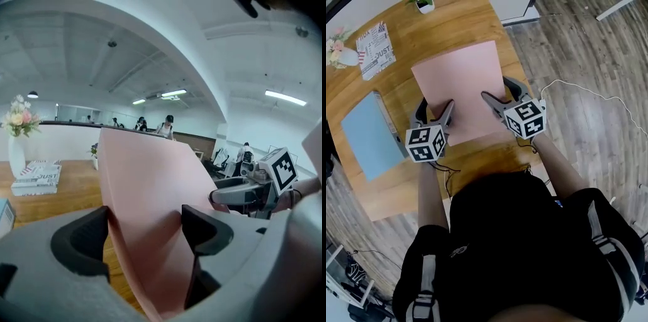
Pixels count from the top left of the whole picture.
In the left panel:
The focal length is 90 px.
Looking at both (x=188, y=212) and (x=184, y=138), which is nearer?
(x=188, y=212)

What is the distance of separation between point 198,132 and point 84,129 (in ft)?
14.747

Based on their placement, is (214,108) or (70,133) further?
(214,108)

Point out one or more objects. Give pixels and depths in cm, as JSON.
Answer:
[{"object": "pink cover", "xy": [151, 207], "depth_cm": 10.3}]

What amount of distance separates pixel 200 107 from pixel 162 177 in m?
5.079

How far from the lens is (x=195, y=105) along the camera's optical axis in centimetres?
419.8

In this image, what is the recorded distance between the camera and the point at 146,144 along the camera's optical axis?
15.0cm

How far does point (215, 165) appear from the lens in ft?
10.813

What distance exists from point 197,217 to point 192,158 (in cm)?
15.4

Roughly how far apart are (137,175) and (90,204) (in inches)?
9.63

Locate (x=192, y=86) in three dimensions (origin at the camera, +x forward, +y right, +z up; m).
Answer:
(3.159, 1.364, 2.922)

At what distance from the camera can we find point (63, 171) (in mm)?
310

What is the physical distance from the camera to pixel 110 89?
3.949 meters

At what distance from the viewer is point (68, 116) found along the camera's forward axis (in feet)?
10.443

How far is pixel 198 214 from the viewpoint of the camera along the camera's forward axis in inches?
3.40

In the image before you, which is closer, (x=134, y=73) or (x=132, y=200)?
(x=132, y=200)

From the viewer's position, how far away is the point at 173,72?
260.8 cm

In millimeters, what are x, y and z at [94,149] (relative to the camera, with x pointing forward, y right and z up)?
(419, -346, 61)
